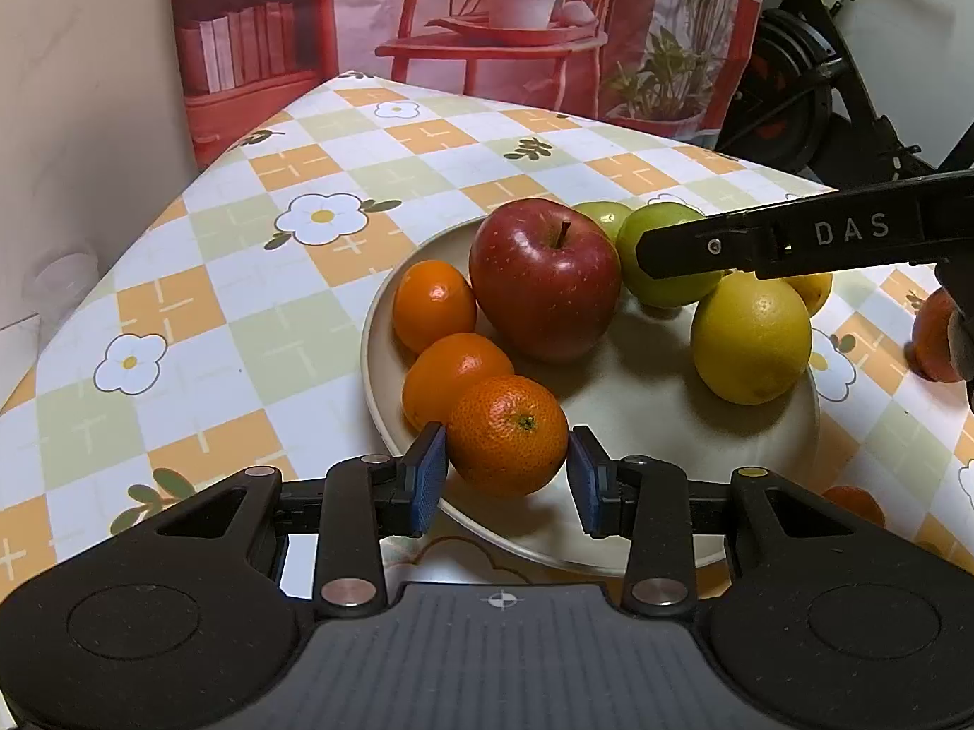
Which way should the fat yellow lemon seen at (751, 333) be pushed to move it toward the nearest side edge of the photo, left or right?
right
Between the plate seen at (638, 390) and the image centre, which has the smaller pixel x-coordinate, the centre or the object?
the centre
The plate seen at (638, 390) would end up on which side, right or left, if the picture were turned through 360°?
right
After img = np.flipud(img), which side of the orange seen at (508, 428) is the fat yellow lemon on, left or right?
right
